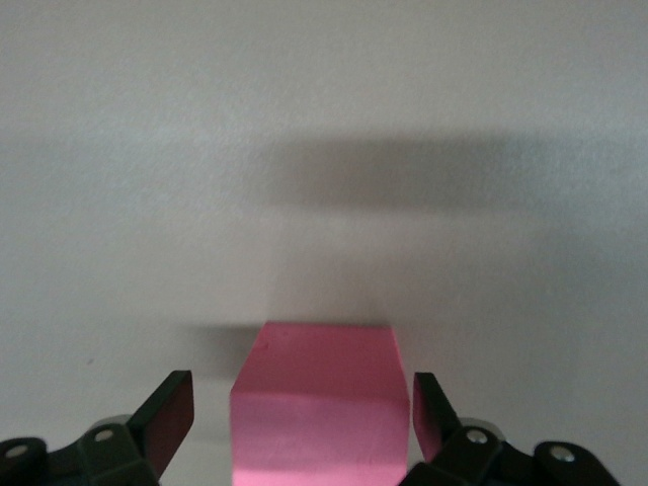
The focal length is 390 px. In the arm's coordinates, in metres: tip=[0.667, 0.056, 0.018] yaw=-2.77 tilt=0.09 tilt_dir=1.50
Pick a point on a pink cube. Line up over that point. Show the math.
Pink cube: pixel (320, 400)
Going straight down, the gripper lands at: (302, 395)
Error right in the image ≈ 0.009 m
Error up in the image ≈ 0.018 m
Image right, in the arm's axes = (cos(yaw), sin(yaw)) = (cos(-2.77), sin(-2.77)) = (-0.932, -0.363)
Image up, in the arm's axes = (-sin(yaw), cos(yaw)) = (0.363, -0.932)
Move = error right * image right + error up * image up = 0.009 * (-0.932, -0.363) + 0.018 * (0.363, -0.932) = (-0.002, -0.020) m
Goal = tip + move = (0.667, 0.056) + (-0.002, -0.020) = (0.665, 0.036) m
Distance to move = sqrt((-0.002)^2 + (-0.020)^2) = 0.02010 m
Lined up before moving (within 0.02 m)? 0.02010 >= 0.02, so no
